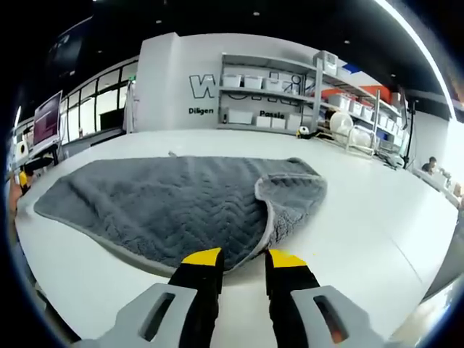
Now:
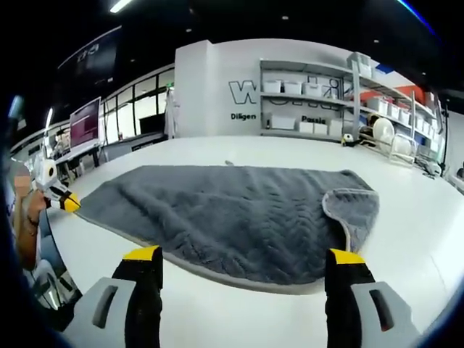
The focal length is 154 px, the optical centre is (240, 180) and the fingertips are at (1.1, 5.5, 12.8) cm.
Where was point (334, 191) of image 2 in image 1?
[270, 176]
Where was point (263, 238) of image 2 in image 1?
[181, 223]
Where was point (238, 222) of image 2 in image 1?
[163, 207]
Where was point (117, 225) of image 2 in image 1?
[65, 216]
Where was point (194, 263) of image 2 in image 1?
[116, 243]
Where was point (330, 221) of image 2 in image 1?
[262, 206]
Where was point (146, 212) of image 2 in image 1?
[88, 203]
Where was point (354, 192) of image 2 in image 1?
[294, 176]
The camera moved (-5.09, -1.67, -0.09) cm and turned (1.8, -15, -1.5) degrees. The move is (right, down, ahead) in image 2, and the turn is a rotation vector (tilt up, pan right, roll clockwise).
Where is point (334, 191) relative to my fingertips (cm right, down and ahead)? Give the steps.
In image 1: (270, 176)
Lens distortion: too large to triangulate
Estimated depth ~ 23.0 cm
Right of the camera ~ 16.3 cm
Down from the camera ~ 1.9 cm
Offset = (right, down, depth) - fingertips = (16.3, 1.9, 23.0) - (1.1, 5.5, 12.8) = (15.2, -3.6, 10.2) cm
Would closing now pinch that exact spot? no
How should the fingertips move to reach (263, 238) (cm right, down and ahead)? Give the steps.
In image 1: (181, 223)
Lens distortion: too large to triangulate
Estimated depth ~ 17.6 cm
Right of the camera ~ 2.8 cm
Down from the camera ~ 7.0 cm
Offset = (right, down, depth) - fingertips = (2.8, 7.0, 17.6) - (1.1, 5.5, 12.8) = (1.7, 1.5, 4.8) cm
Would closing now pinch that exact spot? no
